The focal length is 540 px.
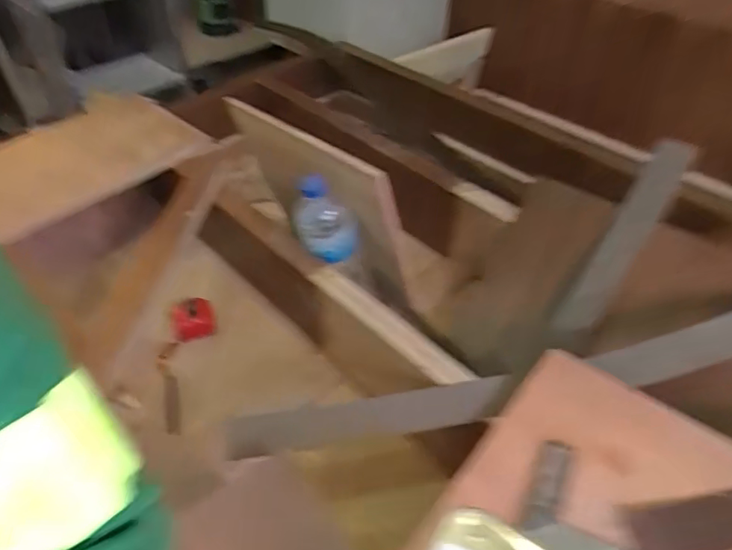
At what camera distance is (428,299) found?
2.840 ft

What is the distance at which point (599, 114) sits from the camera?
165.3 cm

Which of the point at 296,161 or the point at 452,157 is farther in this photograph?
the point at 452,157

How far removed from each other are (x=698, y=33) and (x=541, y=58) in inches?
14.47

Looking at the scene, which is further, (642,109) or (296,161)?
(642,109)

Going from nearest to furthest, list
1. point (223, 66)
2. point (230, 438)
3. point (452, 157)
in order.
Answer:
point (230, 438), point (452, 157), point (223, 66)

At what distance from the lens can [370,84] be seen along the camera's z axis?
1.157m

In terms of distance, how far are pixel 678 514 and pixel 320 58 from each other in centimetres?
103.6

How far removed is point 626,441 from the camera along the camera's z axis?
1.714ft

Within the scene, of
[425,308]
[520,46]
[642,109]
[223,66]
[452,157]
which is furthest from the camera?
[223,66]

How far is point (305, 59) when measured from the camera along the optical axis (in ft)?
3.902

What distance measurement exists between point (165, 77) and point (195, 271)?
1010 mm

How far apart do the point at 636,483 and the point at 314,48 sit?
100.8 centimetres

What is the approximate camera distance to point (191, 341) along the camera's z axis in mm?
844

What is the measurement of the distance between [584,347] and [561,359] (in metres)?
0.148

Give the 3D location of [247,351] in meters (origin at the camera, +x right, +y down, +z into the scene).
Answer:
(-0.183, 0.118, 0.836)

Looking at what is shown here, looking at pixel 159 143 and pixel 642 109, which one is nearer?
pixel 159 143

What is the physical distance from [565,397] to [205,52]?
6.523 feet

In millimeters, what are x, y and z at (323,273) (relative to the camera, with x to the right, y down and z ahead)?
(-57, -2, 724)

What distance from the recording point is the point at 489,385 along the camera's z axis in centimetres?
59.3

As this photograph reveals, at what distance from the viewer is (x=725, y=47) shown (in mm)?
1326

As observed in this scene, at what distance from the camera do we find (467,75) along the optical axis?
4.823ft

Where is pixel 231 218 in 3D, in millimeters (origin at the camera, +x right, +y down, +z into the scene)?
(-204, -85, 819)
